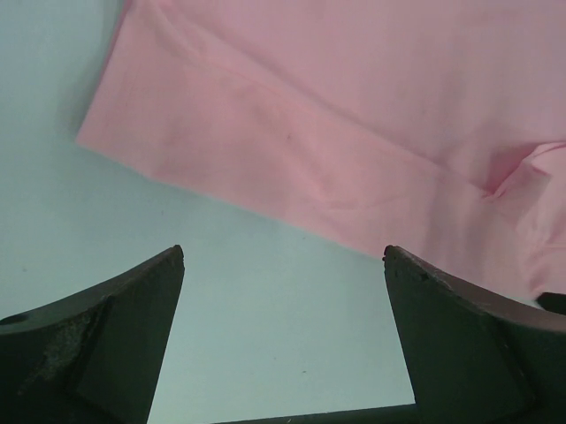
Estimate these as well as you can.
Question: Compare the depth of pixel (317, 168) and pixel (103, 135); which is closer to the camera?
1: pixel (103, 135)
2: pixel (317, 168)
Answer: 1: pixel (103, 135)

Question: Pixel (267, 139) is how far from the camera?
1: 0.061 m
2: 0.274 m
3: 0.129 m
4: 0.584 m
Answer: 2: 0.274 m

Question: the depth at pixel (87, 26)?
1: 0.113 m
2: 0.223 m
Answer: 2: 0.223 m

Question: Less than 0.2 m between the lens and pixel (258, 141)?
1: Yes
2: No
Answer: 2: No

Question: Which is the closer of the two, pixel (414, 326) or pixel (95, 316)?
1: pixel (95, 316)
2: pixel (414, 326)
Answer: 1: pixel (95, 316)

